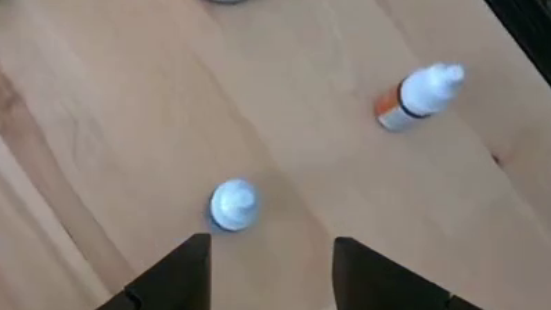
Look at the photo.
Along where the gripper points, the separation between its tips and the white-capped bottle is 4.7 cm.
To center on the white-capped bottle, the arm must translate left.
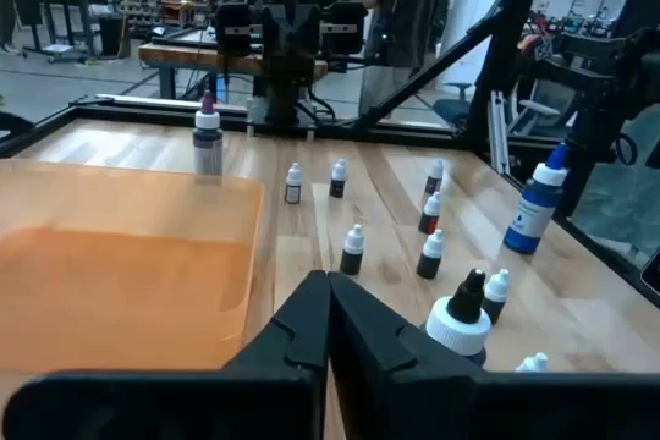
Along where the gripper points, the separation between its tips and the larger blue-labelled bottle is 29.8 cm.
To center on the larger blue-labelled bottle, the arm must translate right.
